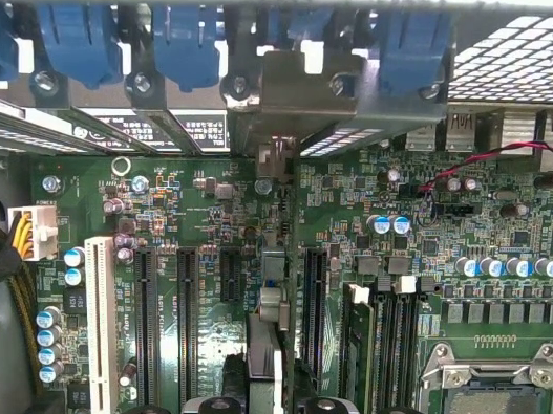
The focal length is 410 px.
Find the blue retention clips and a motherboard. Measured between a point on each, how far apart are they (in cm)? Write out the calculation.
Blue retention clips: at (186, 41), depth ≈ 7.3 cm
Motherboard: at (498, 251), depth ≈ 20.4 cm
Gap across the image ≈ 14.2 cm
Depth gap = 20.4 − 7.3 = 13.1 cm
Straight-line distance = √(gap across the image² + depth gap²) = √(14.2² + 13.1²) = 19.3 cm
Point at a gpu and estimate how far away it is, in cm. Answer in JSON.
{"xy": [266, 355], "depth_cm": 13.6}
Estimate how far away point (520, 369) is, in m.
0.210
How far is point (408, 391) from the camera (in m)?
0.210
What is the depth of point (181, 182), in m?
0.197
